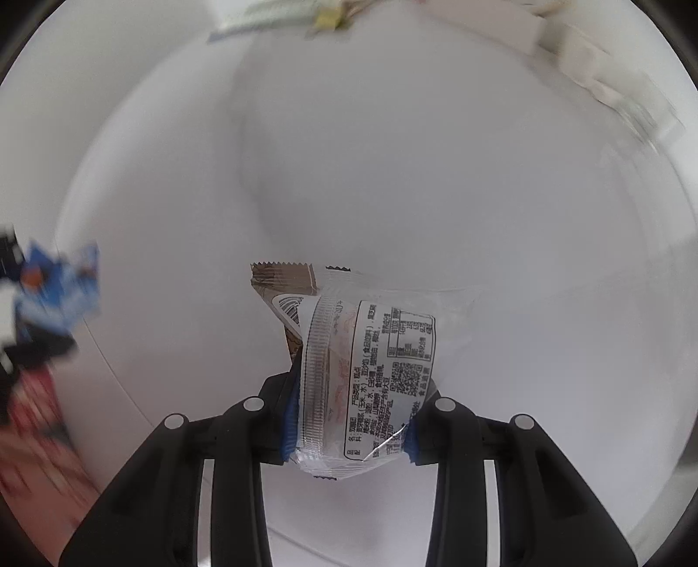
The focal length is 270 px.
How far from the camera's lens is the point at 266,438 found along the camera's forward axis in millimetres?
64

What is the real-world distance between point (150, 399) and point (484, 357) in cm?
28.0

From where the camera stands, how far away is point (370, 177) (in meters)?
0.193

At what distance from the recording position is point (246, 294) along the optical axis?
187 mm

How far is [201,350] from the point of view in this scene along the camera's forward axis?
0.604 ft

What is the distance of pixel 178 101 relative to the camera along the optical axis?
25.8cm

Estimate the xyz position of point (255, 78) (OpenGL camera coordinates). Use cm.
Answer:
(-11.2, 25.4, -24.0)

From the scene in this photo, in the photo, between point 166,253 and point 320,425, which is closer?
point 320,425

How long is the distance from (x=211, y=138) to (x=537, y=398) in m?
0.379

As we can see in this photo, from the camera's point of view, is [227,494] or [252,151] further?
[252,151]

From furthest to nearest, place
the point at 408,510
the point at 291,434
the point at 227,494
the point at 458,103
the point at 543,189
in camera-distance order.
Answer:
the point at 458,103 → the point at 543,189 → the point at 408,510 → the point at 291,434 → the point at 227,494

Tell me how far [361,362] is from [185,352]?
175mm

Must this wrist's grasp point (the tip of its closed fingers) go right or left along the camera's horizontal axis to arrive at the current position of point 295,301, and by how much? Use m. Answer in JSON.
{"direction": "left", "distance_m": 0.020}

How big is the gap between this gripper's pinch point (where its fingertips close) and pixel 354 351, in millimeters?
50

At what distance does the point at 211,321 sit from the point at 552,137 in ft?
1.190

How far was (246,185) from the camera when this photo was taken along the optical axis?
0.676ft

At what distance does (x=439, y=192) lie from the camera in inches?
7.27

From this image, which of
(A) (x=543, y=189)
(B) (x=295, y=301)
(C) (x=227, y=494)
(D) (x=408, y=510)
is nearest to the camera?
(C) (x=227, y=494)

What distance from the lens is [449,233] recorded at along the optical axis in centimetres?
17.8

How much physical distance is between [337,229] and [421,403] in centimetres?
13.9

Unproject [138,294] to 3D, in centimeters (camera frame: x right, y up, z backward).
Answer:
(-20.3, -0.6, -20.3)

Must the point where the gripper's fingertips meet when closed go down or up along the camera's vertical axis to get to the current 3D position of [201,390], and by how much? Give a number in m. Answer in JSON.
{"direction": "down", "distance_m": 0.044}

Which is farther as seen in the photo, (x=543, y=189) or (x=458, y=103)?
(x=458, y=103)

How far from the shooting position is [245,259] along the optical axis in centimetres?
19.3

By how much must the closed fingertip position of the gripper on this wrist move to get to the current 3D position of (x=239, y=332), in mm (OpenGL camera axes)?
(-80, 4, -54)

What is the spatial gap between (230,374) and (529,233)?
25.1cm

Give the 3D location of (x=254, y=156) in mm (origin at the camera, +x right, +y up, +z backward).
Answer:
(-84, 117, -211)
